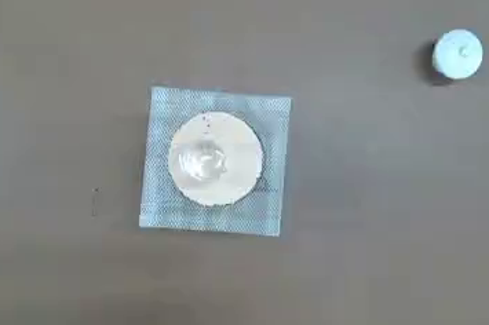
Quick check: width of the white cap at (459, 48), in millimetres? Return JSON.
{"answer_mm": 52}

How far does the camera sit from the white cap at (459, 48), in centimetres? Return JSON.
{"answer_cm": 56.0}

